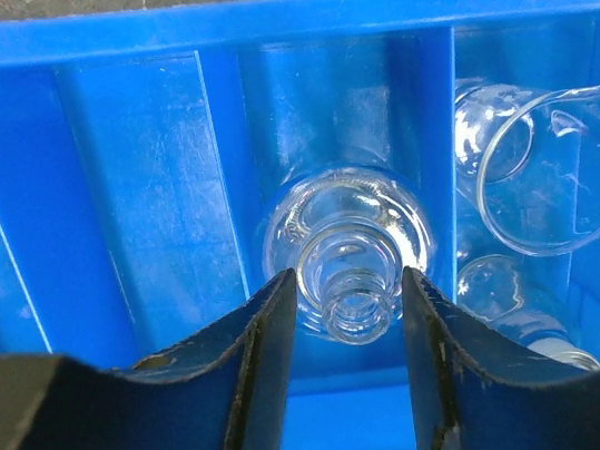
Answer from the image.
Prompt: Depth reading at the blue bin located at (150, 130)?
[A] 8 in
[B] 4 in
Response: A

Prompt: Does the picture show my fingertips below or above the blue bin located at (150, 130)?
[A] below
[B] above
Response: A

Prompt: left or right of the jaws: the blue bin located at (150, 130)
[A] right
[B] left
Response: B

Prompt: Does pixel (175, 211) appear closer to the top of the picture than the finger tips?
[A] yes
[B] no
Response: A

